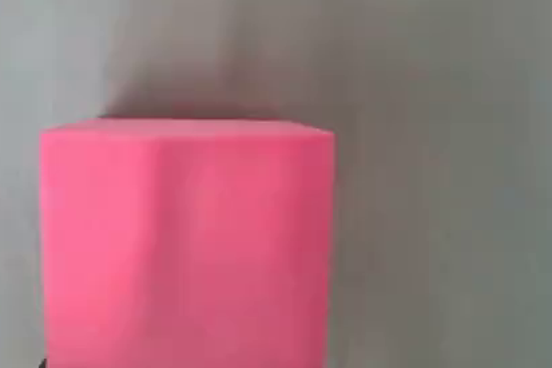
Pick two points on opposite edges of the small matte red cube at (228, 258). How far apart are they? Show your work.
Real size ≈ 5.7 cm
Edges: (43, 258), (328, 258)
Size in pixels = 328 − 43 = 285 px
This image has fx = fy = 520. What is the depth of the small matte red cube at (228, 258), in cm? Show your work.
Depth = focal length × real size / size in pixels = 520 × 5.7 / 285 = 10.4 cm
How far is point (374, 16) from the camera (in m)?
0.162
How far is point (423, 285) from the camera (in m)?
0.178
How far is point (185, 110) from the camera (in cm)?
16.3
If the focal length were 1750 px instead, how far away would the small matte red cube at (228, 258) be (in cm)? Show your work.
Depth = focal length × real size / size in pixels = 1750 × 5.7 / 285 = 35.0 cm
